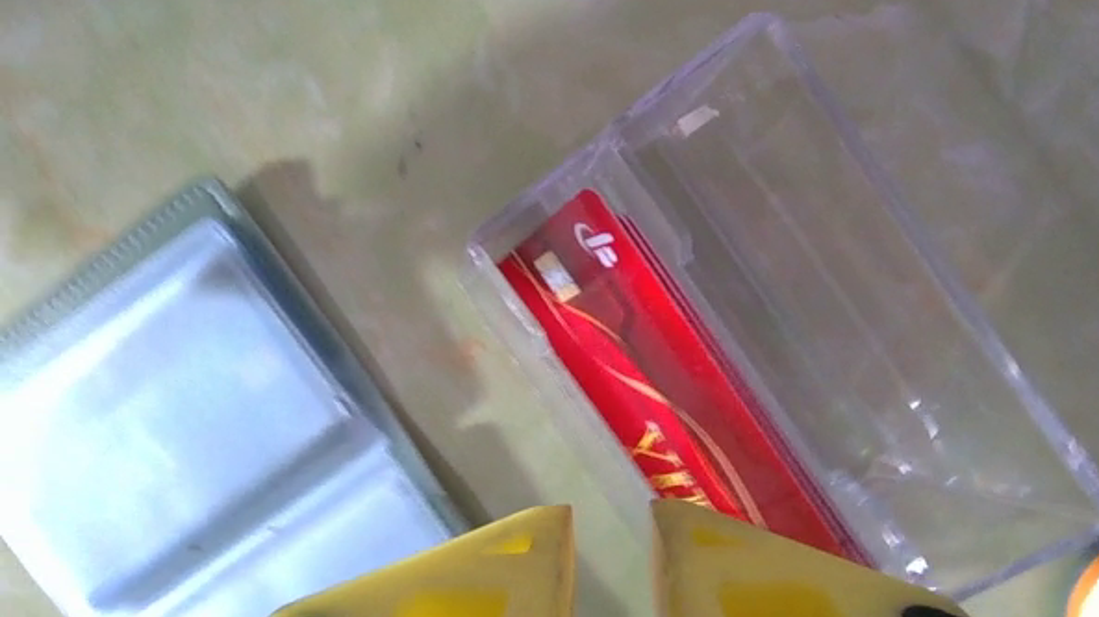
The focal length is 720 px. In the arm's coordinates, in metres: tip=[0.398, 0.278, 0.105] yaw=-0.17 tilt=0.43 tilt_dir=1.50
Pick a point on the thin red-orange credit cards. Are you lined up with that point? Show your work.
Thin red-orange credit cards: pixel (640, 347)
Where the gripper would land: (623, 431)
Gap right in the picture ≈ 0.004 m
Gap up in the picture ≈ 0.018 m
Picture right, in the arm's axes = (cos(yaw), sin(yaw)) = (cos(-0.17), sin(-0.17)) = (0.986, -0.169)
Picture up, in the arm's axes = (-sin(yaw), cos(yaw)) = (0.169, 0.986)
Move = gap right * picture right + gap up * picture up = 0.004 * (0.986, -0.169) + 0.018 * (0.169, 0.986) = (0.007, 0.017) m
Target = tip + move = (0.398, 0.278) + (0.007, 0.017) = (0.405, 0.295) m
Distance to move = sqrt(0.007^2 + 0.017^2) = 0.018 m
Lined up (within 0.02 m)? 0.018 < 0.02, so yes
